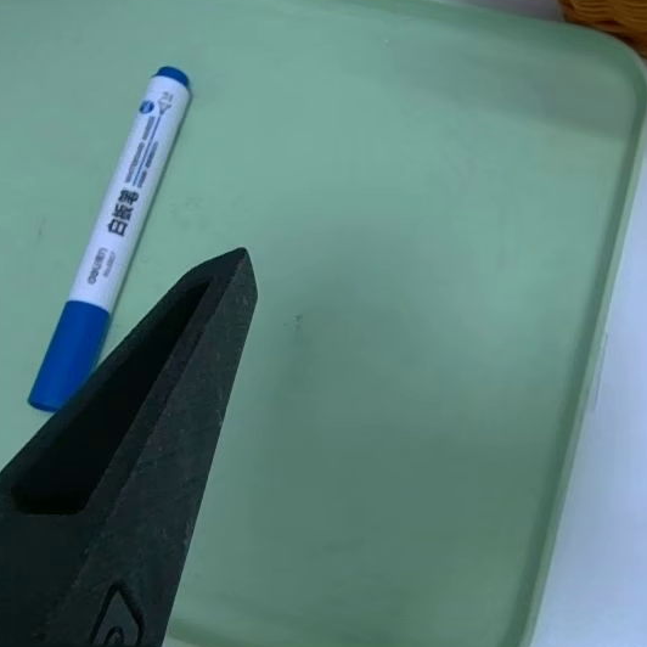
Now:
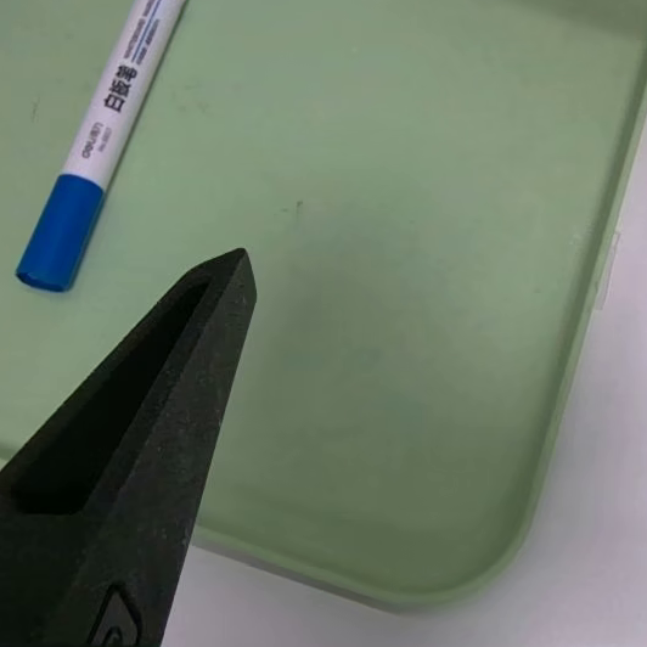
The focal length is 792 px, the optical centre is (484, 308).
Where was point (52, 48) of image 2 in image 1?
[56, 169]
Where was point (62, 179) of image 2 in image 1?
[69, 306]
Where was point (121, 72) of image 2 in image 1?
[122, 196]
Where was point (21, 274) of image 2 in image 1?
[32, 401]
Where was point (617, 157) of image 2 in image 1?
[603, 258]
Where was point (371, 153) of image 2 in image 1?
[366, 264]
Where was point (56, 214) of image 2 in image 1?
[64, 340]
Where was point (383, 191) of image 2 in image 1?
[379, 302]
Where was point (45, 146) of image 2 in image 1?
[52, 272]
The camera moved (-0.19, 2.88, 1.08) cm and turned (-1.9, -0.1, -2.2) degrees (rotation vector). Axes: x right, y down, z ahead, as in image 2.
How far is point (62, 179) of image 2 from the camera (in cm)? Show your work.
In image 1: (69, 306)
Lens distortion: small
With the camera's turn undone = (69, 306) rotated by (1.9, 0.1, 2.2) degrees = (71, 264)
Shift in y = 264 - 179 = 85 px
Pixels from centre = 264 - 308 = -44 px
Depth = (focal length * move down - pixels from centre * move ahead) / shift = (792 * 2.88 - (-44) * 1.08) / 85 = (2280.96 - (-47.52)) / 85 = 2328.48 / 85 = 27.4 cm
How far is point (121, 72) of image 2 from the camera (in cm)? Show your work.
In image 1: (122, 196)
Lens distortion: small
With the camera's turn undone = (122, 196) rotated by (1.9, 0.1, 2.2) degrees = (127, 155)
Shift in y = 155 - 72 = 83 px
Pixels from centre = 155 - 308 = -153 px
Depth = (focal length * move down - pixels from centre * move ahead) / shift = (792 * 2.88 - (-153) * 1.08) / 83 = (2280.96 - (-165.24)) / 83 = 2446.2 / 83 = 29.5 cm
